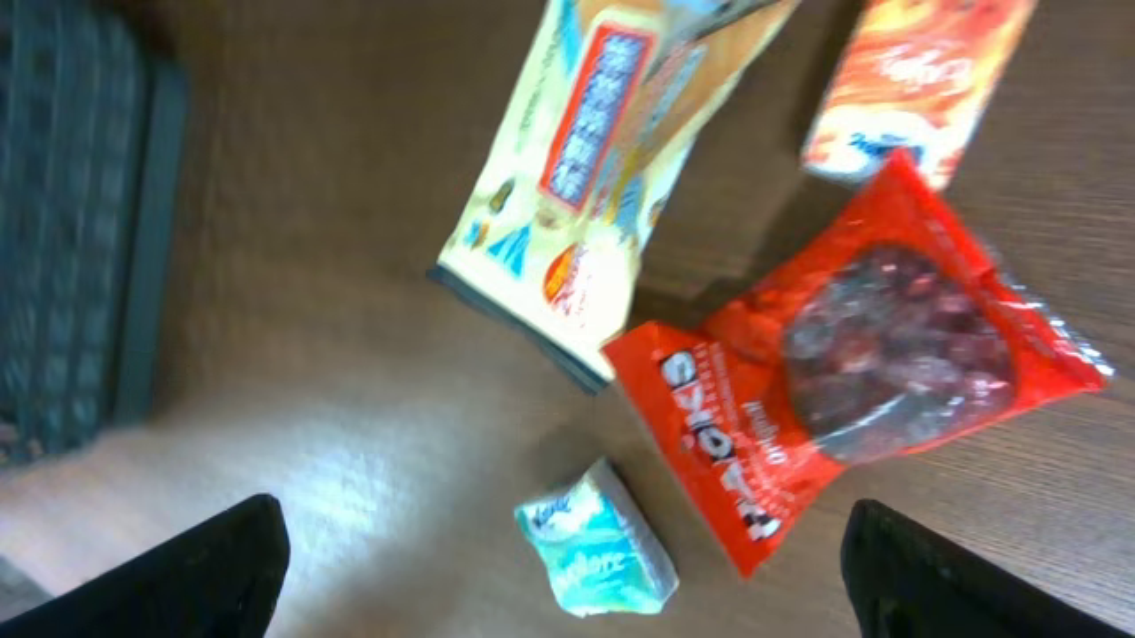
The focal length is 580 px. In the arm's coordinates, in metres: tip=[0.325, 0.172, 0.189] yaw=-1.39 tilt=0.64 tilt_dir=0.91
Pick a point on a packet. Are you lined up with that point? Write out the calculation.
Packet: at (889, 346)
Where the gripper would land if lowered vertically: (739, 411)
Error right in the image ≈ 0.056 m
Error up in the image ≈ 0.028 m
Image right, in the arm's axes = (cos(yaw), sin(yaw)) = (cos(-1.39), sin(-1.39)) = (0.180, -0.984)
Image up, in the arm's axes = (-sin(yaw), cos(yaw)) = (0.984, 0.180)
Move = error right × image right + error up × image up = 0.056 × (0.180, -0.984) + 0.028 × (0.984, 0.180) = (0.038, -0.050) m
Target = tip + move = (0.325, 0.172) + (0.038, -0.050) = (0.363, 0.122) m
Distance to move = √(0.038² + (-0.050)²) = 0.063 m
Lined up (within 0.02 m)? 0.063 ≥ 0.02, so no
